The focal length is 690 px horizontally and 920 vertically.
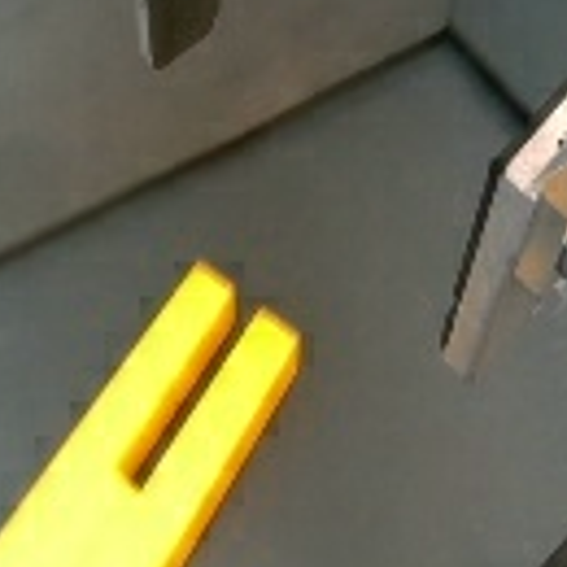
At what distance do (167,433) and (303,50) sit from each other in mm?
169

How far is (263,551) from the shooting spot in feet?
0.83

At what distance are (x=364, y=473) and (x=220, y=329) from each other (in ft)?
0.24

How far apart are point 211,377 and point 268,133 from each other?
116 mm

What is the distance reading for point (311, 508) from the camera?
0.859ft

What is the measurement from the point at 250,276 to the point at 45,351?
0.307 feet

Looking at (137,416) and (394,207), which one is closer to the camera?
(137,416)

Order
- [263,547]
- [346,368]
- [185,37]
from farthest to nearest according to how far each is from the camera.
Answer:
[346,368]
[263,547]
[185,37]

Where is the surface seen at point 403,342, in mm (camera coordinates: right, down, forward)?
(52, 19, 299)

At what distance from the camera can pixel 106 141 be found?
0.32 meters

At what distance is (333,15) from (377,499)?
19.4cm

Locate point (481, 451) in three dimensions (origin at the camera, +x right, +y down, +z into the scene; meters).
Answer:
(0.080, 0.051, 0.276)

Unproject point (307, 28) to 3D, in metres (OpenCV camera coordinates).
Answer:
(0.012, -0.099, 0.355)

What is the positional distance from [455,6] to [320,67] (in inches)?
3.55

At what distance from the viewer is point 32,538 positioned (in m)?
0.23

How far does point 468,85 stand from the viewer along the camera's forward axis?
0.38 metres

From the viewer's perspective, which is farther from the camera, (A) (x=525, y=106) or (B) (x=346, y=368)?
(A) (x=525, y=106)

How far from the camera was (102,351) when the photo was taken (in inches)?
11.52

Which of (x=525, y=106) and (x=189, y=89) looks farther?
(x=525, y=106)

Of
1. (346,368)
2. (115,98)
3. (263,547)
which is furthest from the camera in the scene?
(115,98)

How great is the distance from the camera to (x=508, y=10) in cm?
37.1

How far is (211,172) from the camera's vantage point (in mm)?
344

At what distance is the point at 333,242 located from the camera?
0.33 metres
